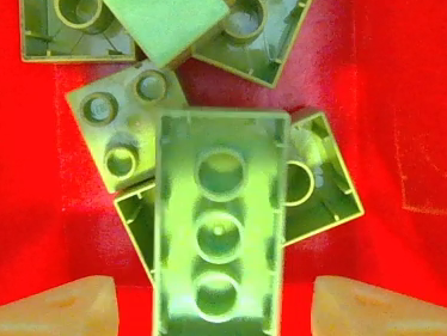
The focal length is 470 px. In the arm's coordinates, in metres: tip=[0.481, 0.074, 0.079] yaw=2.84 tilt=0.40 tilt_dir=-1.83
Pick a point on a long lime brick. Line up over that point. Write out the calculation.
Long lime brick: pixel (218, 235)
Going straight down, the gripper lands at: (214, 288)
Error right in the image ≈ 0.001 m
Error up in the image ≈ 0.011 m
Image right, in the arm's axes = (cos(yaw), sin(yaw)) = (cos(2.84), sin(2.84)) = (-0.955, 0.297)
Image up, in the arm's axes = (-sin(yaw), cos(yaw)) = (-0.297, -0.955)
Move = error right × image right + error up × image up = 0.001 × (-0.955, 0.297) + 0.011 × (-0.297, -0.955) = (-0.004, -0.010) m
Goal = tip + move = (0.481, 0.074) + (-0.004, -0.010) = (0.477, 0.064) m
Length of the move = √((-0.004)² + (-0.010)²) = 0.011 m
Already lined up (within 0.02 m)? 0.011 < 0.02, so yes
